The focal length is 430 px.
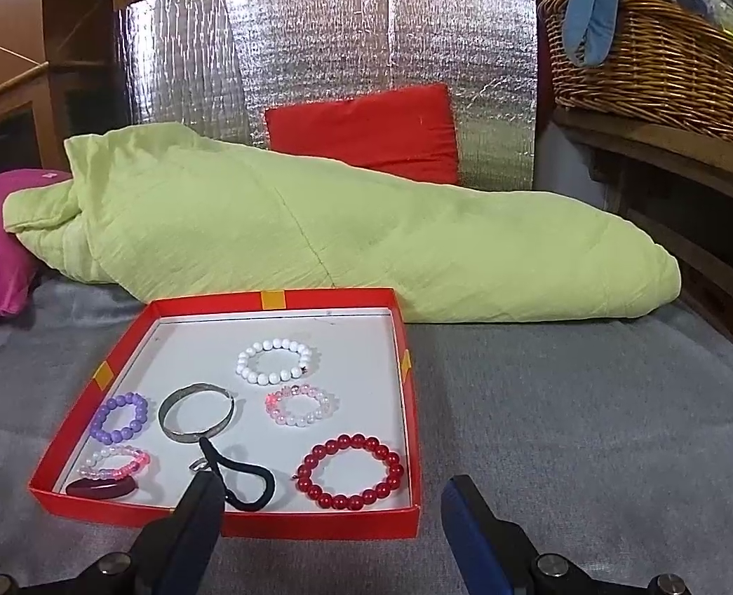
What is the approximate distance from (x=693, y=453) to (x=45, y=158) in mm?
1171

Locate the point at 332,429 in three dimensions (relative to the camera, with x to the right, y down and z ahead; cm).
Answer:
(-2.3, 9.2, 28.9)

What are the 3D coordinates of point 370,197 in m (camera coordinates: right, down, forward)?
(0.005, -0.105, 0.444)

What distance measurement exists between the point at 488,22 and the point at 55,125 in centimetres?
96.0

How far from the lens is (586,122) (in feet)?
2.39

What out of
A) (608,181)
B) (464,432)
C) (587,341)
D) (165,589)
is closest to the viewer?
(165,589)

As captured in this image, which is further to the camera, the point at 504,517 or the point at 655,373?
the point at 655,373

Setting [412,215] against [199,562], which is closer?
[199,562]

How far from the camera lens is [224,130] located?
937 millimetres

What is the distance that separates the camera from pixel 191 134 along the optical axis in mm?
584

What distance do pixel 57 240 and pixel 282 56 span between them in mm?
667

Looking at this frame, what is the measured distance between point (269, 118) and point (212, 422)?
80.8cm

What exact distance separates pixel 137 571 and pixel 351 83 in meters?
0.99

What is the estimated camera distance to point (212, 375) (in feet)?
1.14

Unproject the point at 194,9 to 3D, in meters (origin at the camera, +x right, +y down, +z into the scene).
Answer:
(-0.375, -0.704, 0.794)

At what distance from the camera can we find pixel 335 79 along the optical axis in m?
0.89

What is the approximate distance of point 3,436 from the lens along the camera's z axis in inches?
10.65

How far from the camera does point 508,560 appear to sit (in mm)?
71

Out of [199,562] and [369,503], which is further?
[369,503]

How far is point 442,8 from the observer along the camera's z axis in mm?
794

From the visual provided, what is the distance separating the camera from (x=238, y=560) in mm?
197

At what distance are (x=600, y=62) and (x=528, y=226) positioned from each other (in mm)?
347

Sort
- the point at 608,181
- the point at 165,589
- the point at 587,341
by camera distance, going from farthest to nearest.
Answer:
the point at 608,181
the point at 587,341
the point at 165,589
